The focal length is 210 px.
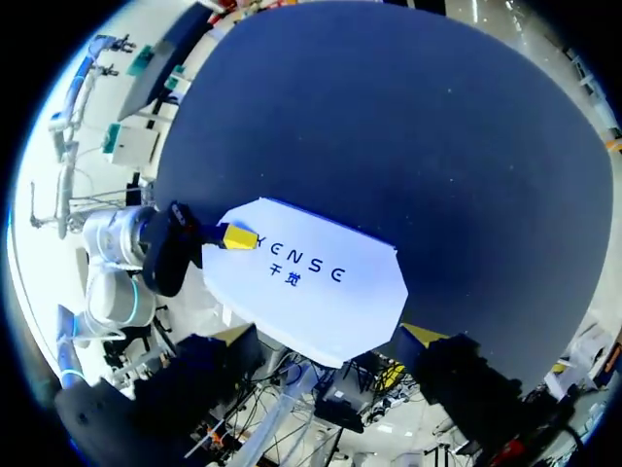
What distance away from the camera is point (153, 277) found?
0.603 ft

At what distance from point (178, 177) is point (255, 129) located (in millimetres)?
269

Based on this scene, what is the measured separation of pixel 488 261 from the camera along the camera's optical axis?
0.724 ft

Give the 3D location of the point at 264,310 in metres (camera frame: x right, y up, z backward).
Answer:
(-0.067, -0.069, -0.213)

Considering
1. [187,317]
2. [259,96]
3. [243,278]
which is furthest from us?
[187,317]

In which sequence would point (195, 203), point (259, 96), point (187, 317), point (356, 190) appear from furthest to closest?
point (187, 317) > point (195, 203) > point (259, 96) > point (356, 190)

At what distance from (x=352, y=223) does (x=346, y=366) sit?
1.03 meters

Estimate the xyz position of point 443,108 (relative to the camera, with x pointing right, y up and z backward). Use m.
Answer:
(0.174, 0.206, -0.207)

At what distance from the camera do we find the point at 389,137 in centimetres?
24.4

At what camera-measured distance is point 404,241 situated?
0.850 ft

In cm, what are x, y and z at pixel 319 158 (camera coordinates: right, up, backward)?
(-0.8, 13.5, -28.0)

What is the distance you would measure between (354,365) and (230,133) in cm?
119.3

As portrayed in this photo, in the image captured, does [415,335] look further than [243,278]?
No

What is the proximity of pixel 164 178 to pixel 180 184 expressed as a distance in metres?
0.11

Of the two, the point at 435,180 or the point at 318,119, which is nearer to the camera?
the point at 435,180

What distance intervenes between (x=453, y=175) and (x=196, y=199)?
0.49 m

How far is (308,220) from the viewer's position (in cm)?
26.7

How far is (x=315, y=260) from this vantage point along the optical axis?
23.9cm

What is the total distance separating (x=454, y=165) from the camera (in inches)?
8.66

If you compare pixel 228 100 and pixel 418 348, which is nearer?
pixel 418 348

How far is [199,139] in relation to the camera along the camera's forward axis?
1.186 ft

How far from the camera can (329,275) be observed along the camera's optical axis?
0.759 feet

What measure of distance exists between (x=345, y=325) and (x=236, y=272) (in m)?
0.14
